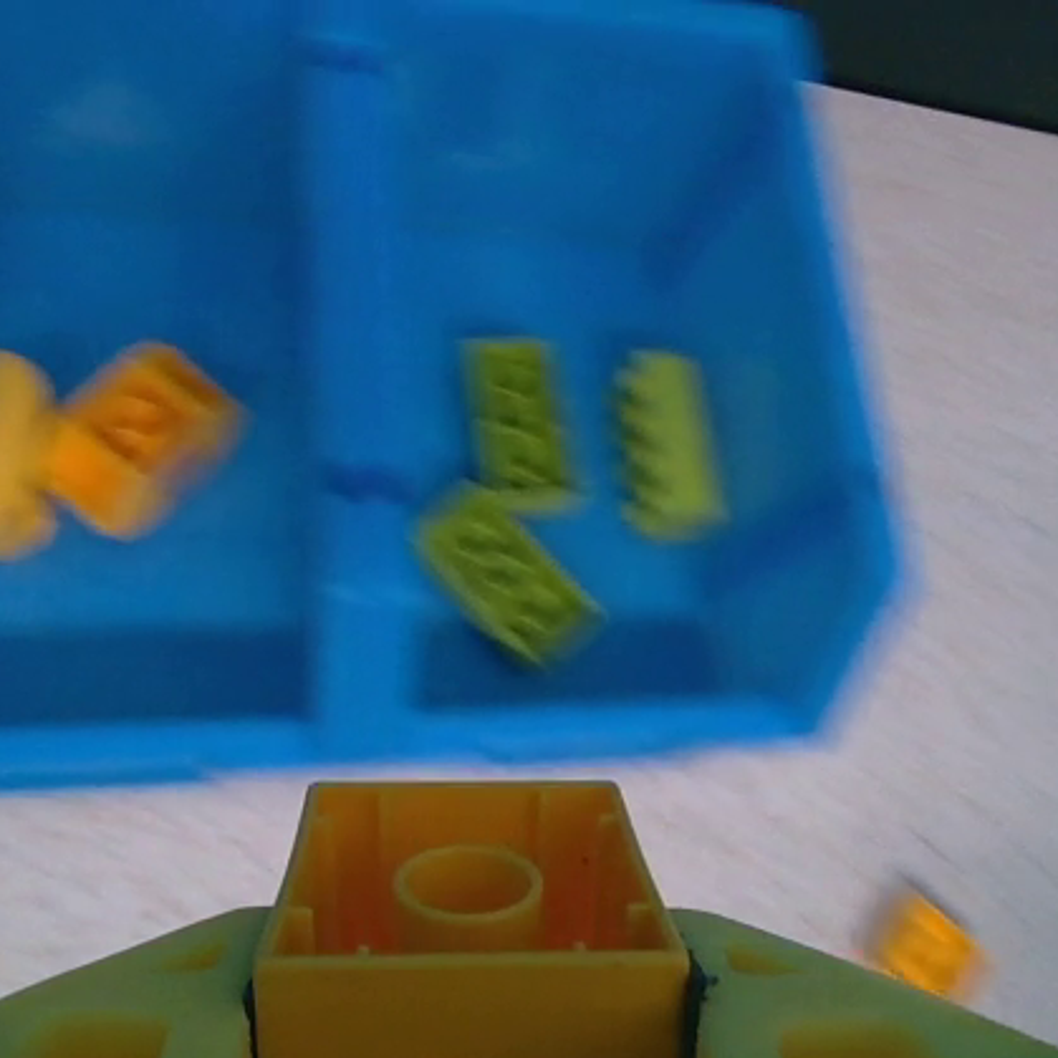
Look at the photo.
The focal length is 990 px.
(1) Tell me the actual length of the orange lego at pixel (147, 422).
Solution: 6.2 cm
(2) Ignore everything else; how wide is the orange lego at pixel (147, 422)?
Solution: 4.3 cm
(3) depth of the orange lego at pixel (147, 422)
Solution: 31.9 cm
